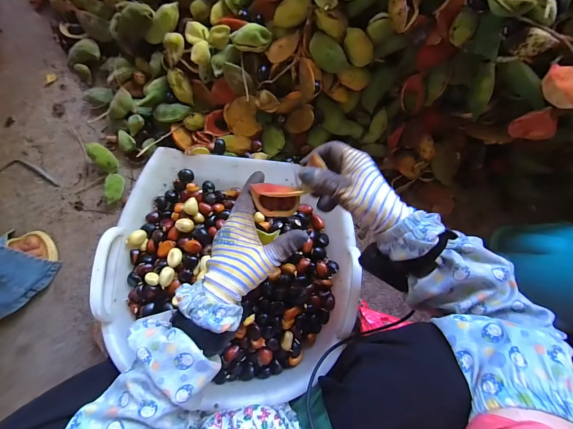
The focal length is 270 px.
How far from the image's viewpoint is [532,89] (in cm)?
44.1

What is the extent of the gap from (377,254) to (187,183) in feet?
1.20

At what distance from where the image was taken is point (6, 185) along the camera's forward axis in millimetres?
582

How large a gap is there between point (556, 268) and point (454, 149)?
0.951ft

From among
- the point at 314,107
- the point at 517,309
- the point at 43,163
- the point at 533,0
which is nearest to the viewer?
the point at 517,309

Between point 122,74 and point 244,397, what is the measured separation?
2.123 feet

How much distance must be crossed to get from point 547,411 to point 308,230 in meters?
0.37

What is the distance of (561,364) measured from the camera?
0.752 ft

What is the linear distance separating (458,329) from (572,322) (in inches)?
17.15

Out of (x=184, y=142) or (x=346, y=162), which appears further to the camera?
(x=184, y=142)

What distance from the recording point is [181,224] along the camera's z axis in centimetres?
45.6

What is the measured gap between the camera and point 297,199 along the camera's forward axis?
0.36 metres

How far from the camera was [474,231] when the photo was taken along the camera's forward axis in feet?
2.06

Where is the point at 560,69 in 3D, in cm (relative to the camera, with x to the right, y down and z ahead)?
(39.9, -21.2, 39.4)

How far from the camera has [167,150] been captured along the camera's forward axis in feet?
1.62

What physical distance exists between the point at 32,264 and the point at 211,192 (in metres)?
0.38

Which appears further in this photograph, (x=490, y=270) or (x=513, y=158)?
(x=513, y=158)

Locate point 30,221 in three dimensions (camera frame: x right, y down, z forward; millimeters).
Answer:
(-552, 16, 577)

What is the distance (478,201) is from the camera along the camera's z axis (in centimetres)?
61.4

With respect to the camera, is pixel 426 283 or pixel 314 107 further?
pixel 314 107

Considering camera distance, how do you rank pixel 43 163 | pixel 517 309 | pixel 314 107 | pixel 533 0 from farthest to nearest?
pixel 43 163, pixel 314 107, pixel 533 0, pixel 517 309

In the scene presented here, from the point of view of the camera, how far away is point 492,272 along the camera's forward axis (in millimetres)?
274

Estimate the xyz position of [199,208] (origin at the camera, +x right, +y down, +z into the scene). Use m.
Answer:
(-0.158, -0.011, 0.487)
